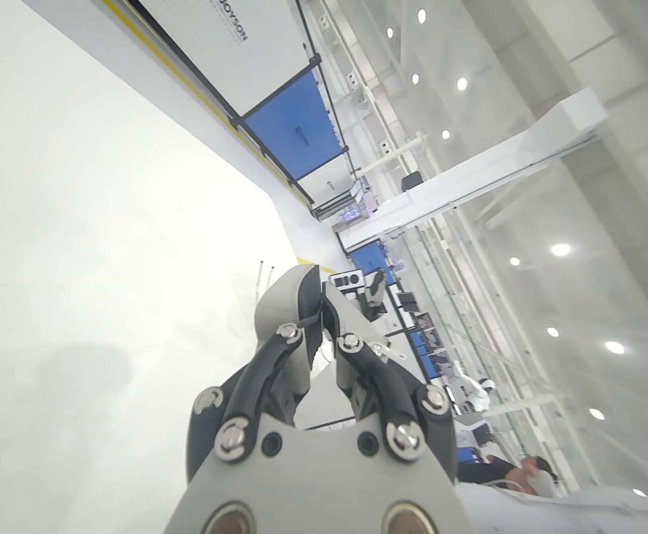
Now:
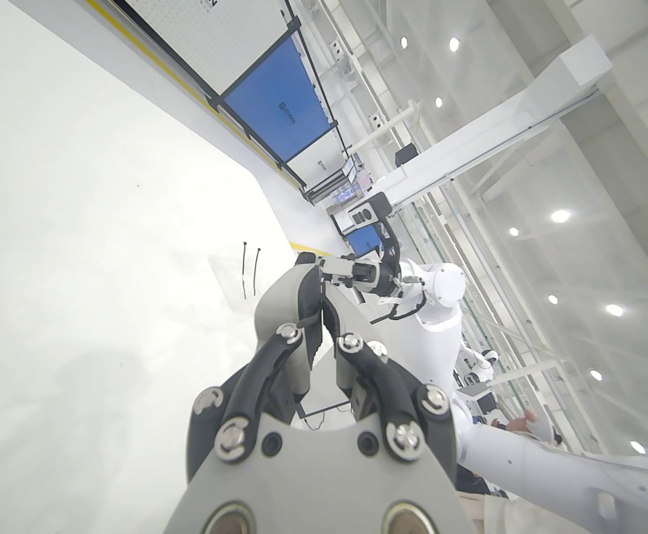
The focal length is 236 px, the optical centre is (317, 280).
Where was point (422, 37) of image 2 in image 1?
[433, 75]
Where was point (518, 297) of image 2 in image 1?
[517, 327]
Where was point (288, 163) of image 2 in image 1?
[299, 181]
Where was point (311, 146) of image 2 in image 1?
[322, 168]
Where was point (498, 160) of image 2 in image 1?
[501, 192]
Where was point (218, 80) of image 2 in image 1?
[241, 103]
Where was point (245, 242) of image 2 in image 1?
[261, 261]
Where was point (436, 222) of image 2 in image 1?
[438, 246]
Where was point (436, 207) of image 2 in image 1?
[438, 232]
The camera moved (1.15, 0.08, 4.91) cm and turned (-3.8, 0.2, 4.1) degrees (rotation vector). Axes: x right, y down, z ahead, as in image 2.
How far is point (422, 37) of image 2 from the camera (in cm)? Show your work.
Same point in image 1: (433, 75)
Lens distortion: too large to triangulate
Estimated depth ≈ 314.8 cm
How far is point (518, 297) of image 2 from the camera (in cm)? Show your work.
Same point in image 1: (517, 327)
Lens distortion: small
Without the rotation = (517, 327) rotated by (3.8, -0.2, -4.1) degrees = (516, 297)
Shift in x = 516 - 518 = -2 px, too small to triangulate
Estimated depth ≈ 399.2 cm
